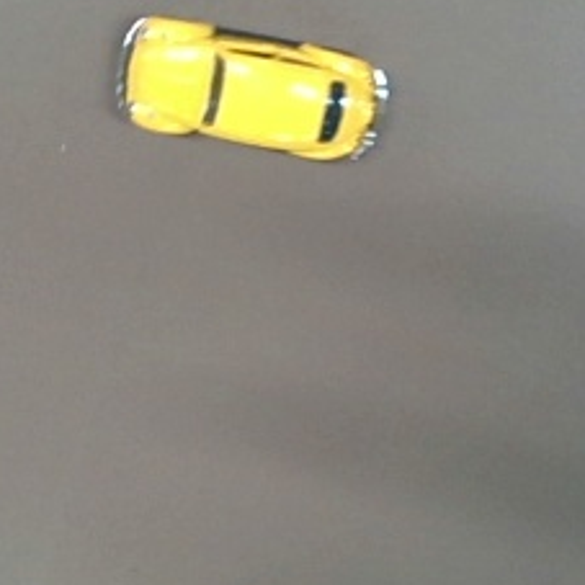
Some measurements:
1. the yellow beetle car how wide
around 44 mm
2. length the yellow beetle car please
around 114 mm
